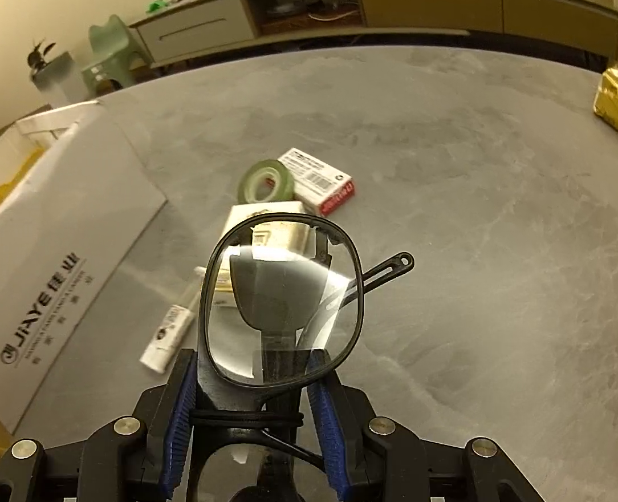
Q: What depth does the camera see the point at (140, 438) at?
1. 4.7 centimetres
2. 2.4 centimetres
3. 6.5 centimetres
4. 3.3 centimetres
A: 3.
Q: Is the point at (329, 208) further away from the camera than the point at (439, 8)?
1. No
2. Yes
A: 1.
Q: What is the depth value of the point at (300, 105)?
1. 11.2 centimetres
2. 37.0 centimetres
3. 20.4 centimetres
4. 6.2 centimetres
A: 2.
